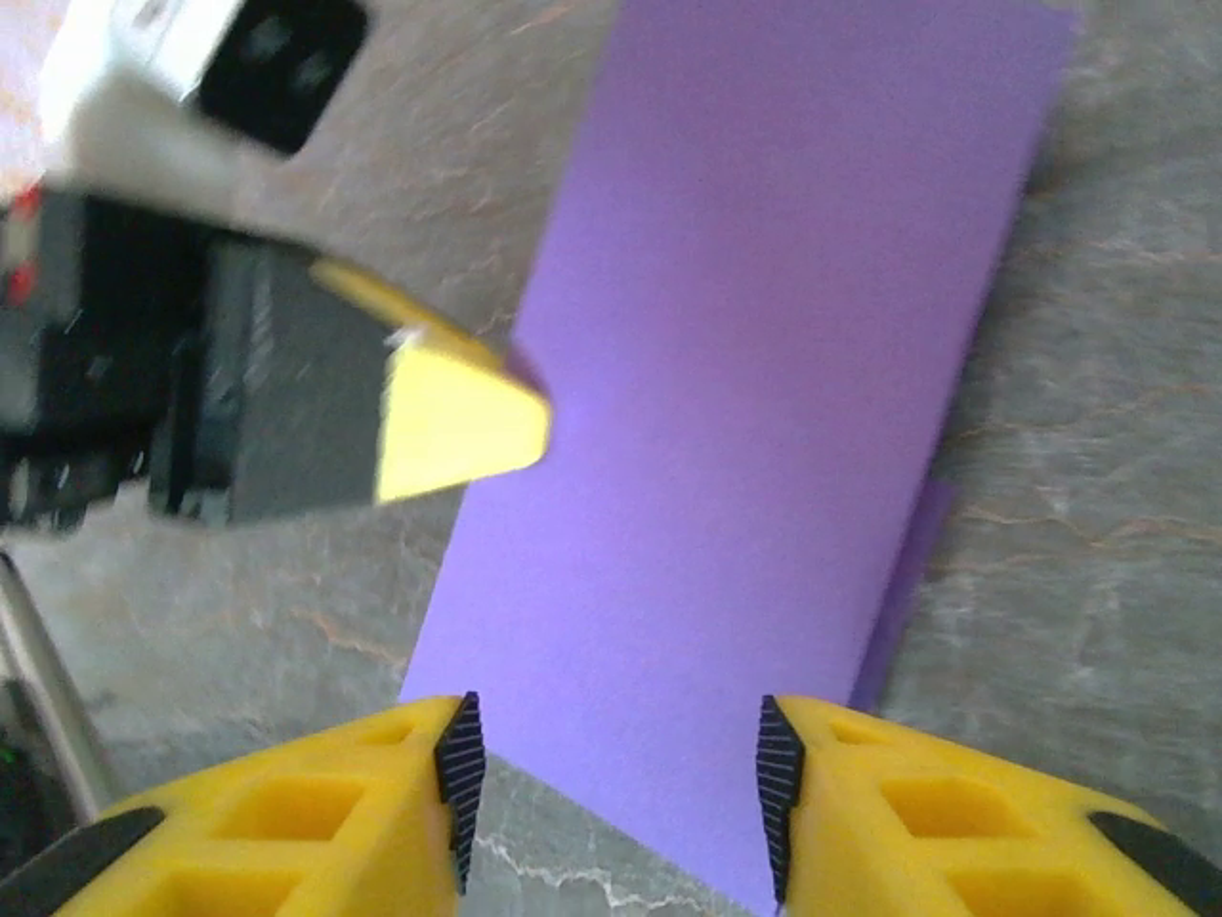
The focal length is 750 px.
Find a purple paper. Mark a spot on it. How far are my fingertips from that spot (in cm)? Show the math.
Where the fingertips would meet: pixel (621, 733), depth ~ 9.3 cm
Purple paper: pixel (791, 186), depth ~ 15.8 cm
Forward = object depth - fingertip depth = 15.8 - 9.3 = 6.5 cm
Right of the fingertips ~ 3.6 cm
Down from the fingertips ~ -9.2 cm
Straight-line distance = sqrt(forward**2 + right**2 + down**2) = sqrt(6.5**2 + 3.6**2 + (-9.2)**2) = 11.8 cm
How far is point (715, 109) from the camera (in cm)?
16.3
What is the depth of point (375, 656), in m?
0.25
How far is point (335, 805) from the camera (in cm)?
7.2
